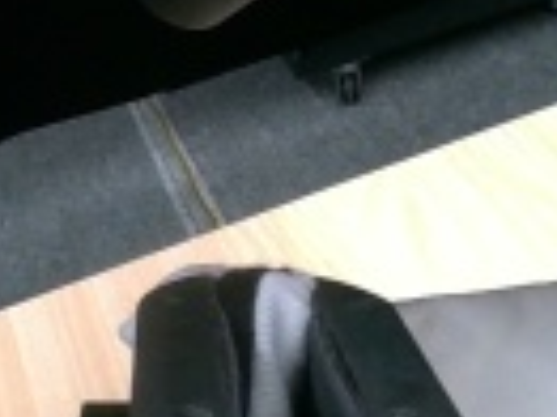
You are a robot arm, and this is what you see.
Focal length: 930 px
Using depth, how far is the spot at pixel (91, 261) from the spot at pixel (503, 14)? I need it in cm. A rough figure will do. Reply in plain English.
Going straight from the spot at pixel (91, 261) to the spot at pixel (503, 14) covers 83 centimetres.
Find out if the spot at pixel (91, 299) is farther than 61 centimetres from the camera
no
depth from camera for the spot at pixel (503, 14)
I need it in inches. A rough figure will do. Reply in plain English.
The spot at pixel (503, 14) lies at roughly 65 inches from the camera.
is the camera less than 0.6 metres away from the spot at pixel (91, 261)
no
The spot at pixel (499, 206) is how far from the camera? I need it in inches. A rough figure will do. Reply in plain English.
The z-distance from the camera to the spot at pixel (499, 206) is 13 inches.
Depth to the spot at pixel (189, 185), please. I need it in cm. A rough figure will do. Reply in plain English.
From where the picture was taken, the spot at pixel (189, 185) is about 141 centimetres away.
